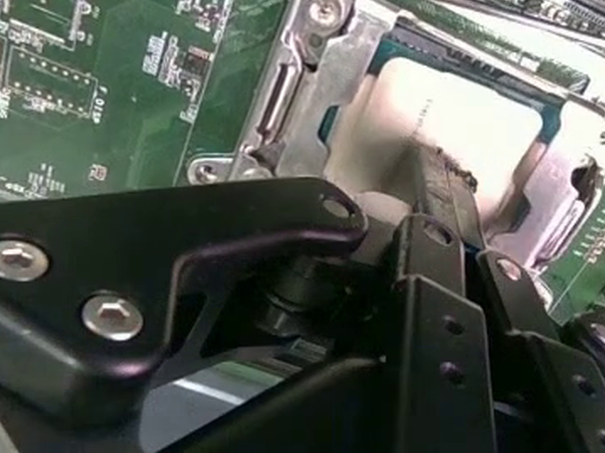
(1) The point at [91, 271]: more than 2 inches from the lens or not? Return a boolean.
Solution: True
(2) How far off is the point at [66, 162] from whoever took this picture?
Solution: 7.0 inches.
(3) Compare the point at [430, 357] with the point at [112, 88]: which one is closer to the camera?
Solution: The point at [430, 357].
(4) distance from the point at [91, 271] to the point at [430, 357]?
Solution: 1.7 inches.
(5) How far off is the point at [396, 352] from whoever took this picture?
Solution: 3.4 inches.
